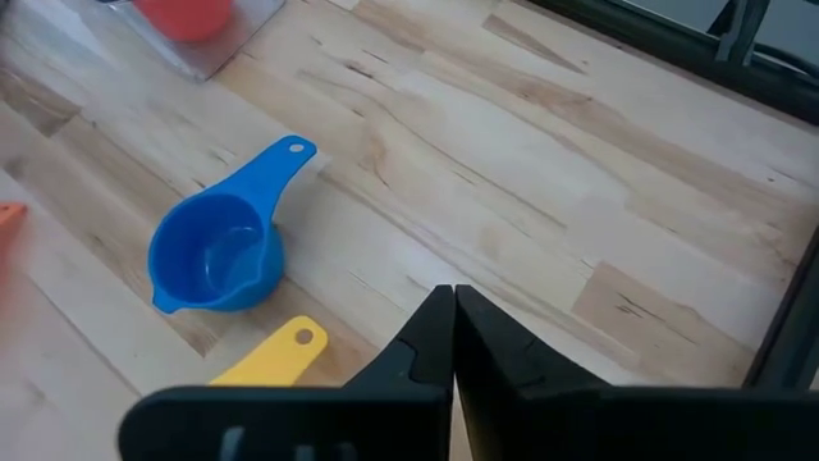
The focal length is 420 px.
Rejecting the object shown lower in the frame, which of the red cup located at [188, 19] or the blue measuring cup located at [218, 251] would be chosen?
The red cup
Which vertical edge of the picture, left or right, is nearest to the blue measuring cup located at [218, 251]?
Left
